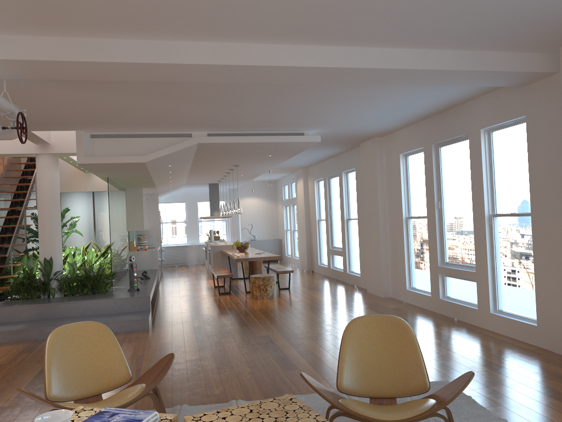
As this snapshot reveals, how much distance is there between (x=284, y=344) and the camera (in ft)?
17.8

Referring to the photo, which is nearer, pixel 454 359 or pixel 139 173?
pixel 454 359

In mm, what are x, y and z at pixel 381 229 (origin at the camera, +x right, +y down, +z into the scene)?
(1702, 320, 8226)

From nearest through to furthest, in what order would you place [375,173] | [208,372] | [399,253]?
[208,372]
[399,253]
[375,173]

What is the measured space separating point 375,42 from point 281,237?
1253 centimetres

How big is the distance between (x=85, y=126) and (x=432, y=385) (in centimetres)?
506

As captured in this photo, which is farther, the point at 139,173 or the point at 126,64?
the point at 139,173

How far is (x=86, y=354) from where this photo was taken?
132 inches

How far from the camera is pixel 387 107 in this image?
235 inches

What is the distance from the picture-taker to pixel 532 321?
5050mm

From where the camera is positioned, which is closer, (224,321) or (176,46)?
(176,46)

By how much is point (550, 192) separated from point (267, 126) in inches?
143

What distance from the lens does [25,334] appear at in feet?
20.4

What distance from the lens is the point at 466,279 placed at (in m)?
6.16

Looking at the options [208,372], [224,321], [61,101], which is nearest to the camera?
[208,372]

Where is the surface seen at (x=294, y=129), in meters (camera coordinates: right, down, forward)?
(0.20, -1.20, 7.15)

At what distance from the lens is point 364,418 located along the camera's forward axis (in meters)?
2.49

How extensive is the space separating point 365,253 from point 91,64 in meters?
6.29

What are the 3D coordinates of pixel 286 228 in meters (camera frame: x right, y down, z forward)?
(0.19, 0.58, 15.80)

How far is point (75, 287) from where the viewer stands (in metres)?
7.47

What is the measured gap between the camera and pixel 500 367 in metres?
4.31

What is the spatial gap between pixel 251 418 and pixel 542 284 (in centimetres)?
378

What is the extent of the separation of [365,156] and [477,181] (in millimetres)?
3123
